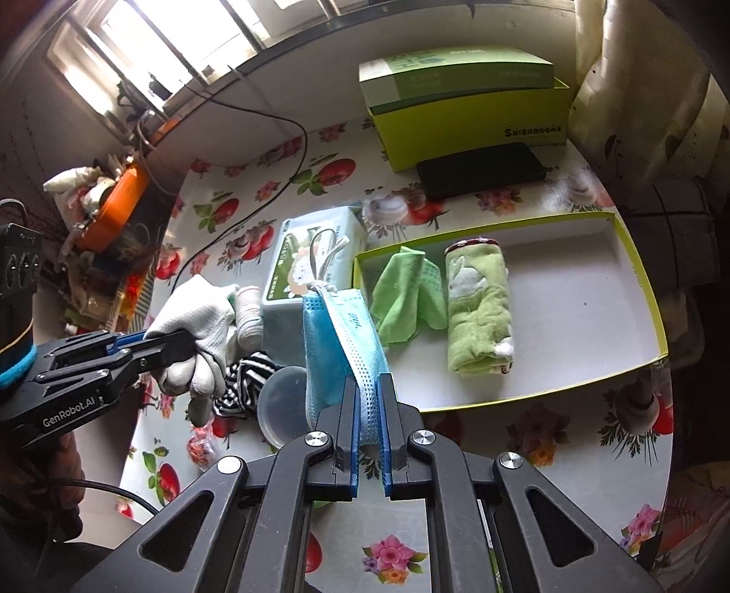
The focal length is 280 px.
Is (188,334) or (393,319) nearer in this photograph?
(188,334)

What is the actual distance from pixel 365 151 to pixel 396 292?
0.290 m

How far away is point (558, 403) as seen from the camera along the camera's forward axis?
18.5cm

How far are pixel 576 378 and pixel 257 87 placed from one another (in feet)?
2.054

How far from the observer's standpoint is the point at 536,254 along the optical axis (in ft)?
0.777

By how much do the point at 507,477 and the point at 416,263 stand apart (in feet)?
0.600

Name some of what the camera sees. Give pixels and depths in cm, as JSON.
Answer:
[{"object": "blue mask", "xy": [340, 338], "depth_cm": 12.4}, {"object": "tray", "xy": [581, 304], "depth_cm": 20.1}]

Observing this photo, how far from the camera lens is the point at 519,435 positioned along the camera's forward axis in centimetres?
18.8

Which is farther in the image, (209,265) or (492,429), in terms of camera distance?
(209,265)

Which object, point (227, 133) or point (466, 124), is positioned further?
point (227, 133)

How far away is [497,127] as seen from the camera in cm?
27.9

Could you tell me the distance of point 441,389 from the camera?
0.225 m

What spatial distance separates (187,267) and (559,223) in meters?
0.590

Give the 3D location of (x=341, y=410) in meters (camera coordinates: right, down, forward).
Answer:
(-0.008, 0.035, 0.093)

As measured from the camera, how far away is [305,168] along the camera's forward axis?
0.445 metres

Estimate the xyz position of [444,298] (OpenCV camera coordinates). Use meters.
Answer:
(0.070, -0.010, 0.240)

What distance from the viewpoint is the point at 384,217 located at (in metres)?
0.329

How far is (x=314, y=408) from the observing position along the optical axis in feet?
0.423
